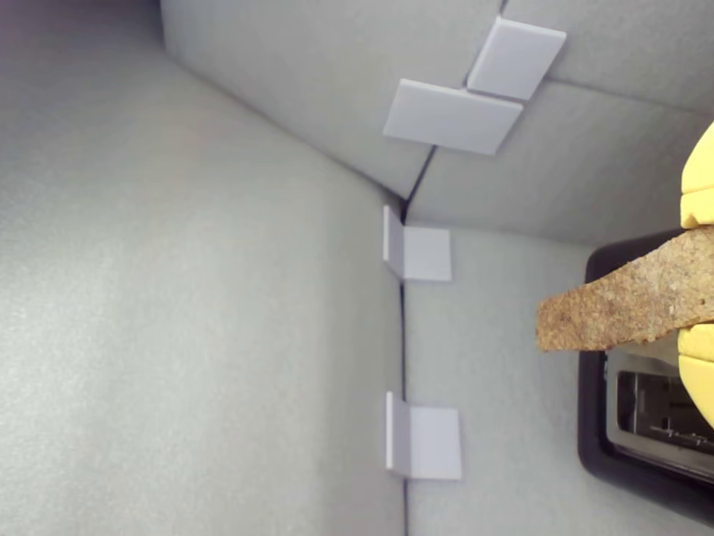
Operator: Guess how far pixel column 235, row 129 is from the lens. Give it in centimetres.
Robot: The depth is 51.8 cm.
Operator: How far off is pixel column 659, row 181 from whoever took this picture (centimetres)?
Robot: It's 64.2 cm away.
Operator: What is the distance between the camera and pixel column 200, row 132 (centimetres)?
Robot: That's 48.6 cm.
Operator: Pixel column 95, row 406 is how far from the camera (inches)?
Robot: 13.2 in from the camera.
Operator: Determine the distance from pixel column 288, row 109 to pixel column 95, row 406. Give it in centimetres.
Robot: approx 32.7 cm
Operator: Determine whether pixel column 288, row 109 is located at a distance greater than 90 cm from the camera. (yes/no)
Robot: No
